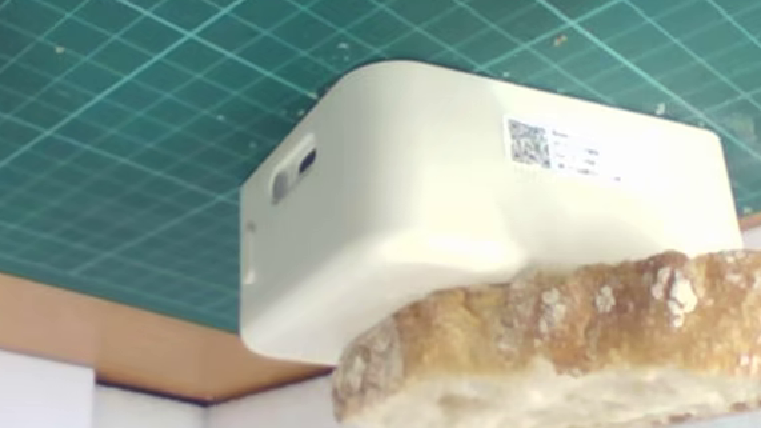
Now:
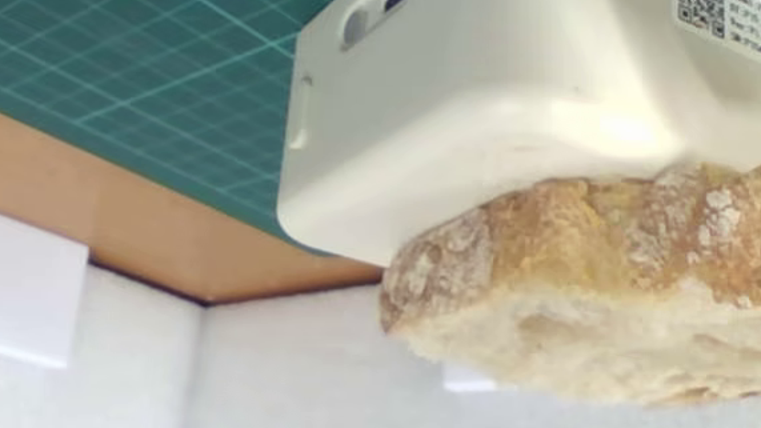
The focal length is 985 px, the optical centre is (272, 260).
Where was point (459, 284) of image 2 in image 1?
[383, 379]
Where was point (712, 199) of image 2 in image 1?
[546, 297]
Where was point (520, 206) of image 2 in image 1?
[418, 313]
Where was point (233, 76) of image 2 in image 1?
[196, 224]
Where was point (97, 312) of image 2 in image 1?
[109, 425]
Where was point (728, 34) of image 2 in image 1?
[554, 164]
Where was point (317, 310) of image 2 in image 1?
[304, 396]
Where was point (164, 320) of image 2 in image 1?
[170, 423]
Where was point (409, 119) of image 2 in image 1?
[324, 260]
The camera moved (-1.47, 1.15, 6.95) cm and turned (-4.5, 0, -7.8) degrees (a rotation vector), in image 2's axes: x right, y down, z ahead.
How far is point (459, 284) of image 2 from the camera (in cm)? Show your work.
In image 1: (383, 379)
Lens distortion: small
With the camera's turn undone = (383, 379) rotated by (4.5, 0, 7.8) degrees = (370, 315)
Shift in x = 370 - 459 = -89 px
Pixels from centre = 370 - 272 = 98 px
Depth = (focal length * move right - pixels from centre * move ahead) / shift = (985 * (-1.47) - 98 * 6.95) / (-89) = (-1447.95 - 681.1) / (-89) = -2129.05 / (-89) = 23.9 cm
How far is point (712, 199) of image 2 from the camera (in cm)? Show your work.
In image 1: (546, 297)
Lens distortion: small
With the camera's turn undone = (546, 297) rotated by (4.5, 0, 7.8) degrees = (543, 257)
Shift in x = 543 - 712 = -169 px
Pixels from centre = 543 - 272 = 271 px
Depth = (focal length * move right - pixels from centre * move ahead) / shift = (985 * (-1.47) - 271 * 6.95) / (-169) = (-1447.95 - 1883.45) / (-169) = -3331.4 / (-169) = 19.7 cm
